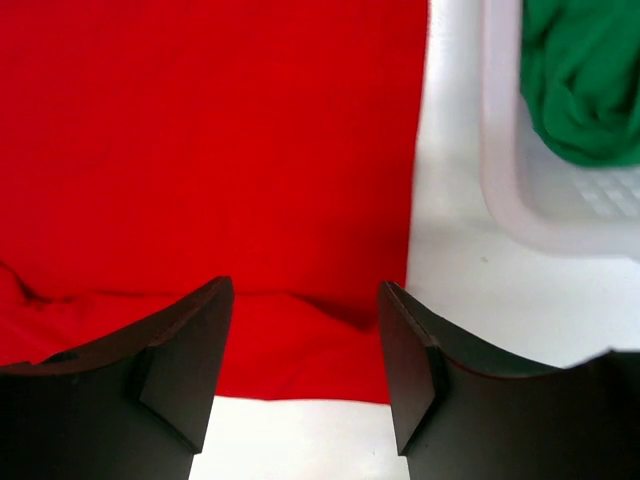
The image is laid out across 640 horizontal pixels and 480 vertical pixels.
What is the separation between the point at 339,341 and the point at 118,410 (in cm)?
27.4

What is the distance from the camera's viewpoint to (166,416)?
85 millimetres

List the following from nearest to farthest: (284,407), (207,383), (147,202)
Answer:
(207,383), (147,202), (284,407)

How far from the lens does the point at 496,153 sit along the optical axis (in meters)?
0.161

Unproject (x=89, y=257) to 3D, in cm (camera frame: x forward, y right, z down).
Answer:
(35.6, -21.2, 1.1)

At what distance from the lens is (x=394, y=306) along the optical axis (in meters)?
0.113

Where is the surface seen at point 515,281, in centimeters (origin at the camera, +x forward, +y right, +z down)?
(28.4, 14.2, 2.6)

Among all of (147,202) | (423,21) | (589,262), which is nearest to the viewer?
(423,21)

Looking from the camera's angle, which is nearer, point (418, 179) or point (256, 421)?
point (418, 179)

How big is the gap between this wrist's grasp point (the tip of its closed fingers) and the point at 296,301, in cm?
17.9

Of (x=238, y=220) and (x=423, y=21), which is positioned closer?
(x=423, y=21)

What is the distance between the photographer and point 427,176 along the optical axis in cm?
27.1

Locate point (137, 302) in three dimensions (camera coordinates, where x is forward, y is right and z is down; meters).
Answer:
(0.361, -0.170, 0.052)

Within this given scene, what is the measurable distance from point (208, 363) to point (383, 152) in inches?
7.85

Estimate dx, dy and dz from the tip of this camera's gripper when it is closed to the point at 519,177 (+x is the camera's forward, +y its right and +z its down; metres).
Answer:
(0.019, 0.093, -0.046)

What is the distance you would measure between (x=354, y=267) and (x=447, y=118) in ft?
0.413

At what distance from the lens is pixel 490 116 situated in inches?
6.16

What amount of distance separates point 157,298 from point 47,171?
143 mm

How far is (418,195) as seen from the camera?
0.277 m

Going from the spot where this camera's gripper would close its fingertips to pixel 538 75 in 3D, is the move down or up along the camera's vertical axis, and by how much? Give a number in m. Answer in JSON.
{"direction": "up", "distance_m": 0.094}

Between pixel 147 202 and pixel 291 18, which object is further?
pixel 147 202

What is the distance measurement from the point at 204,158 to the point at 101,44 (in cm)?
10.9

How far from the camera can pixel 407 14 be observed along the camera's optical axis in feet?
0.783

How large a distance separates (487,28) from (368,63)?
0.382ft

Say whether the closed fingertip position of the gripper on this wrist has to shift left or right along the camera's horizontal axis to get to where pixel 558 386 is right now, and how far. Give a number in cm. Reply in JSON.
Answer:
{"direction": "right", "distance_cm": 3.2}

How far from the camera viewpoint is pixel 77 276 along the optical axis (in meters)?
0.367

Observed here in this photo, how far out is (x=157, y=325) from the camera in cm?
9.5
